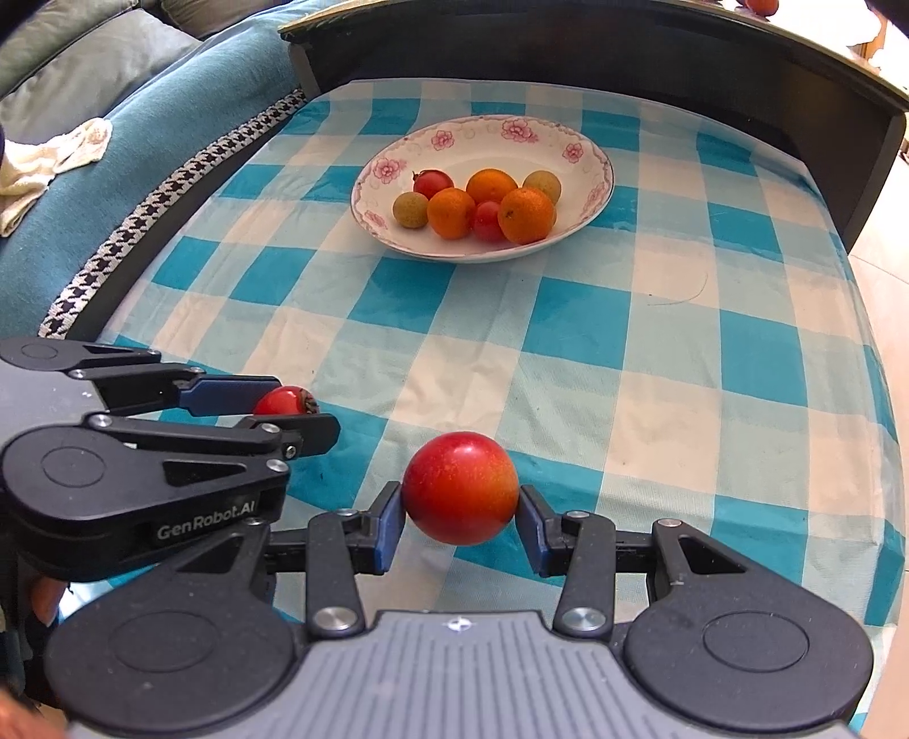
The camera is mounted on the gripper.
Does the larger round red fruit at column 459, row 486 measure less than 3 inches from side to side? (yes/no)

Yes

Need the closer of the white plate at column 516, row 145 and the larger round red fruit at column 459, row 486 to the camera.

The larger round red fruit

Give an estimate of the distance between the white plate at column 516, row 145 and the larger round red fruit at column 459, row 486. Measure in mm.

295 millimeters

